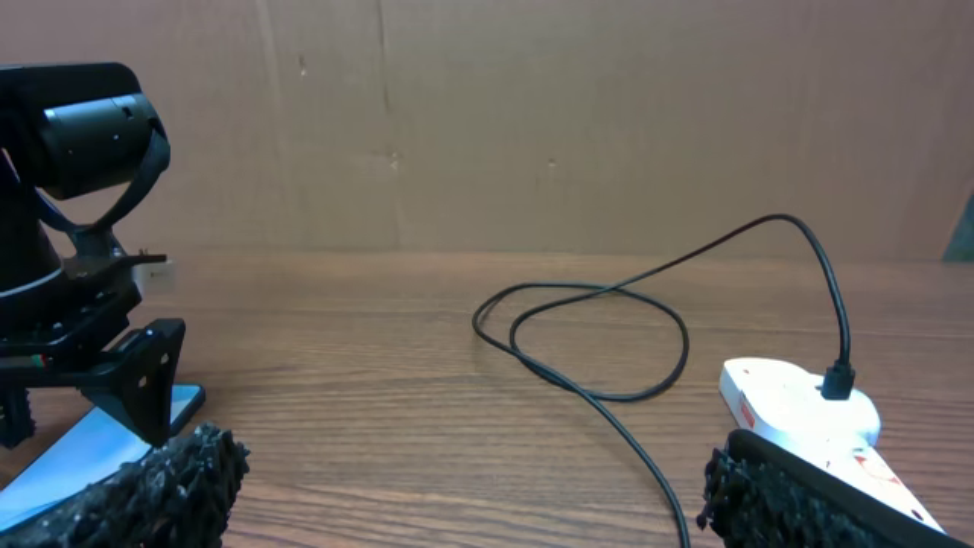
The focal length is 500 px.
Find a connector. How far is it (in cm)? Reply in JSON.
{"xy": [840, 373], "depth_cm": 28.1}
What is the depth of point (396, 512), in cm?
29.1
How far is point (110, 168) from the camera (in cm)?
27.5
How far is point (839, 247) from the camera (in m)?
0.586
